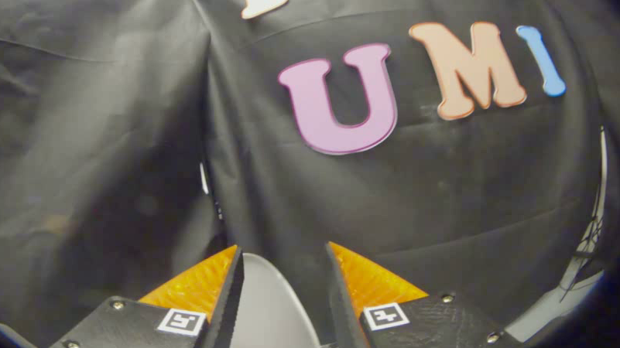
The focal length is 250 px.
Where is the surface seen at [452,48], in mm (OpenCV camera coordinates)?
(436, -403, 573)

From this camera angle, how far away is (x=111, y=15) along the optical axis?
381 mm

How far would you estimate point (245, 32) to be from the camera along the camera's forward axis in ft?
2.291

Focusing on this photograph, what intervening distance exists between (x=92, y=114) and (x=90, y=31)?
27.8 centimetres

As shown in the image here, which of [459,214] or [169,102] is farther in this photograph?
[459,214]

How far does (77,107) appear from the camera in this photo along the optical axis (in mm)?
308

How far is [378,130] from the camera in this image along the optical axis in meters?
0.647

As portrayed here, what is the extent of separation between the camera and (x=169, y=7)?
1.899 ft

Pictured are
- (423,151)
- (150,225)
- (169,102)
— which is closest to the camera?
(150,225)

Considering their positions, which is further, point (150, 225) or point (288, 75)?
point (288, 75)

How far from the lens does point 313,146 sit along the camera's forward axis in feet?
2.258

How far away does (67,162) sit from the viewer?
27.4 cm

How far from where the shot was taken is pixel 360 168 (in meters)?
0.674

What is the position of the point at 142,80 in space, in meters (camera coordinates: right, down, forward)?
(-0.385, -0.243, 0.453)

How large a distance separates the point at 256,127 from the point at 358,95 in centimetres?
30.6

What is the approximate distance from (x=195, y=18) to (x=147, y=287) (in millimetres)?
966

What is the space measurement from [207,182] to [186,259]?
256mm
